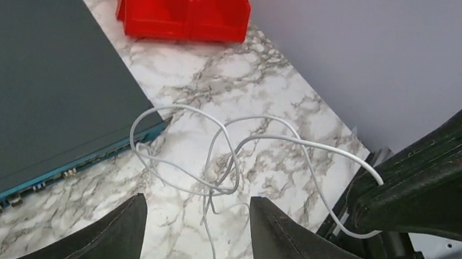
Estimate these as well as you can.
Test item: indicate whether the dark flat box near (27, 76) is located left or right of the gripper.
left
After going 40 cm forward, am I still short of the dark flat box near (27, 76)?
no
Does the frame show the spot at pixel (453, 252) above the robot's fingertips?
no
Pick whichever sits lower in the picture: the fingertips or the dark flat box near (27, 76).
the fingertips
